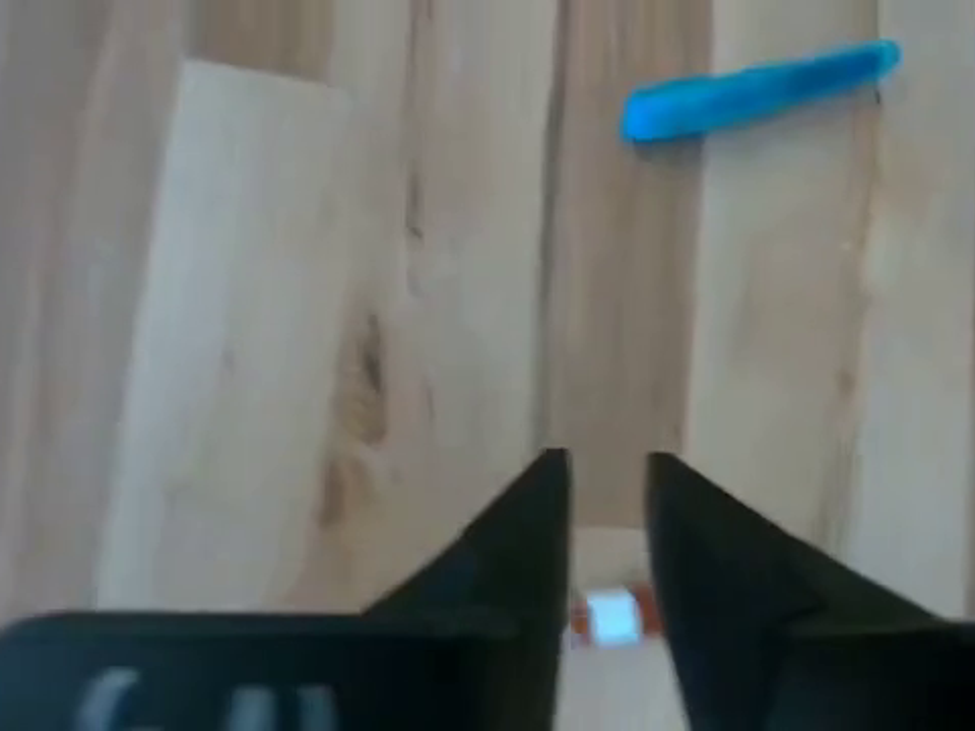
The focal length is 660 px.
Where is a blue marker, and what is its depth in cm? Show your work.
Pixel: (758, 94)
Endpoints: (756, 66), (767, 120)
Span in pixels = √((767 − 756)² + (120 − 66)²) = 55 px
Actual span ≈ 1.4 cm
Depth = focal length × actual span / span in pixels = 660 × 1.4 / 55 = 16.8 cm
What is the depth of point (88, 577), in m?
0.139
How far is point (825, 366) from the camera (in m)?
0.177
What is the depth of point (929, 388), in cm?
18.3
